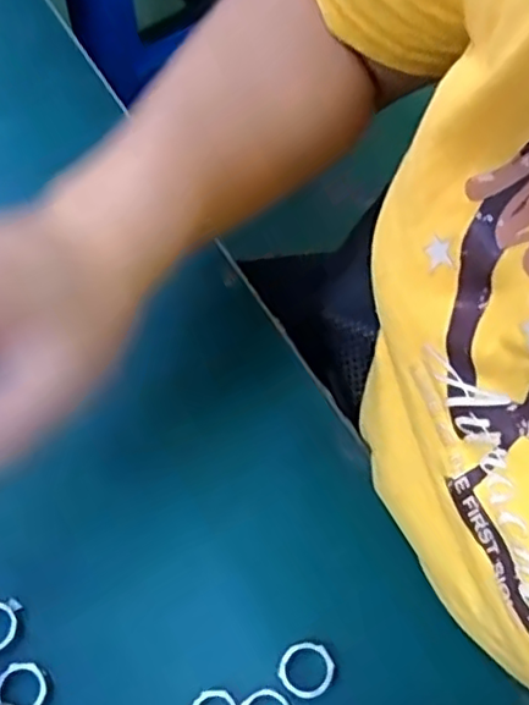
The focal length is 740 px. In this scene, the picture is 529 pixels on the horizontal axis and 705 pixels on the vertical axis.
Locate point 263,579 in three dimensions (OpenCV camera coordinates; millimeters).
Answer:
(-1, 104, 334)

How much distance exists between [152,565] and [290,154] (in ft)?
0.646

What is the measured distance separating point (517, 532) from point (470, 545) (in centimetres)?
2.6

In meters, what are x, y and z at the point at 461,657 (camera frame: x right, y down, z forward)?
(0.086, 0.133, 0.315)

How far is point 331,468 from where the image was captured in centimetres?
35.6

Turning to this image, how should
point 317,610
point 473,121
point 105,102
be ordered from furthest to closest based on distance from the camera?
point 105,102 > point 317,610 > point 473,121

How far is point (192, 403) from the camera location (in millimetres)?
377

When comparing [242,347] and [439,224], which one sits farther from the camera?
[242,347]

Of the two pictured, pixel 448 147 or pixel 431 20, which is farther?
pixel 431 20

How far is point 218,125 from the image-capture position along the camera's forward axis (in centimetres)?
31.3

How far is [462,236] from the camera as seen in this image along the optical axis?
23.4 centimetres

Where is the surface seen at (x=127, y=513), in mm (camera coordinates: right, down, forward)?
(-65, 77, 352)

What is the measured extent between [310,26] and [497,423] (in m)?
0.195

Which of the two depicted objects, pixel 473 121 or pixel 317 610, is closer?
pixel 473 121

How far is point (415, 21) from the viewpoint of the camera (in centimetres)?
29.2

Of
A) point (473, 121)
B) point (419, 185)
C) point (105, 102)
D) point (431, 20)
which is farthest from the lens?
point (105, 102)

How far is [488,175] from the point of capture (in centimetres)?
22.6

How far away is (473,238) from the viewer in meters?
0.232

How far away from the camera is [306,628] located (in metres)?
0.319

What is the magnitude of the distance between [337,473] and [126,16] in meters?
0.955

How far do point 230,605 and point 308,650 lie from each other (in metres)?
0.041

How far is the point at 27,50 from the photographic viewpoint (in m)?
0.495

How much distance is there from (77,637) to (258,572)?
84 mm
